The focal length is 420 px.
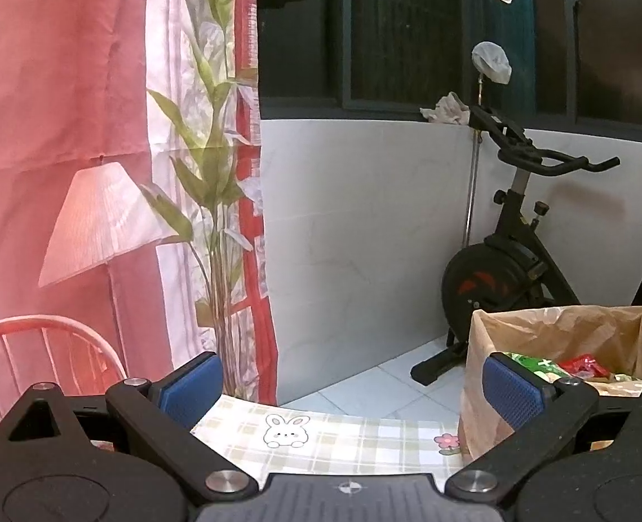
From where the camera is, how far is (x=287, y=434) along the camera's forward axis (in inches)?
25.01

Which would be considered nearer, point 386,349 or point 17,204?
point 17,204

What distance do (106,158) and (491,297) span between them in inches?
55.35

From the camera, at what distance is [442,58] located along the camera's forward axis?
172.0 cm

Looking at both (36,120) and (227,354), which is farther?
(227,354)

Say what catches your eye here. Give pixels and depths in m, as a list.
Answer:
- pink curtain [21,73]: 0.318 m

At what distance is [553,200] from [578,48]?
680mm

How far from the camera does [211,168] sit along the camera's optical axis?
72.2 cm

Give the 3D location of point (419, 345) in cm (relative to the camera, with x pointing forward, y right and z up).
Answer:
(183.2, 43.5, -37.7)

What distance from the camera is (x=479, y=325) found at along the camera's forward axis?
51.4cm

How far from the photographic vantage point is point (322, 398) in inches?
60.52

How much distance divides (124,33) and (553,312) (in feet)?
2.314

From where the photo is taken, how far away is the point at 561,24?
4.623 feet

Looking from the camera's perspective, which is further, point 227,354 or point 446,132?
point 446,132

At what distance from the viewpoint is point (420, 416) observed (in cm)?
140.2

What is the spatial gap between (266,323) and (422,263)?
936 mm

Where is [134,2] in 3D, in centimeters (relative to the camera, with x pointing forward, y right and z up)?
(45.8, -26.3, 34.9)

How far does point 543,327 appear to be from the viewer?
0.537 metres
